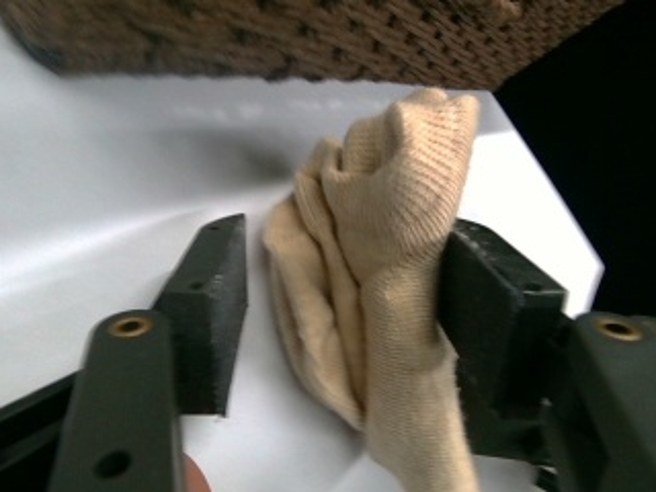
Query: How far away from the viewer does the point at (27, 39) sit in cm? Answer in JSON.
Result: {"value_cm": 9.2}
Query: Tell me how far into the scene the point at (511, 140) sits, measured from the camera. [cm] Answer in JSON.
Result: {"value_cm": 37.2}
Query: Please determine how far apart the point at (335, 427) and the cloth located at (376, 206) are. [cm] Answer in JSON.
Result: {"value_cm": 5.9}
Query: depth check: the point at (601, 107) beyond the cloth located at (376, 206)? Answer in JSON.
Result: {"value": true}
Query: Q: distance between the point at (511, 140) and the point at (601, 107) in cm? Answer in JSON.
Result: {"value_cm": 7.5}
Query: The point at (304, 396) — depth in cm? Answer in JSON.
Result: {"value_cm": 10.9}
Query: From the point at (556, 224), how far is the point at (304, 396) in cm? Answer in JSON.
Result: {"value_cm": 30.5}
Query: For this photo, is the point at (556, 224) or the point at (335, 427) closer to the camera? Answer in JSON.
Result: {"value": "point at (335, 427)"}
